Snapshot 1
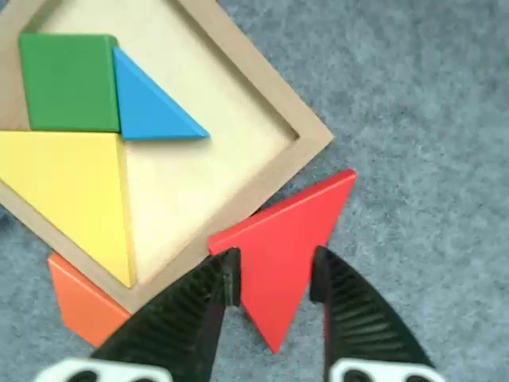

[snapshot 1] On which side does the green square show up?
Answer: left
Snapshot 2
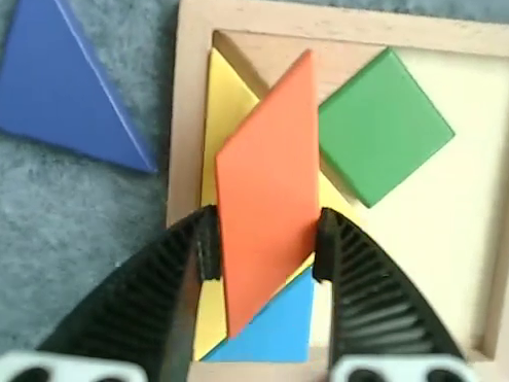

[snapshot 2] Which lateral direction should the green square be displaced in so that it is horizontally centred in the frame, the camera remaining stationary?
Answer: left
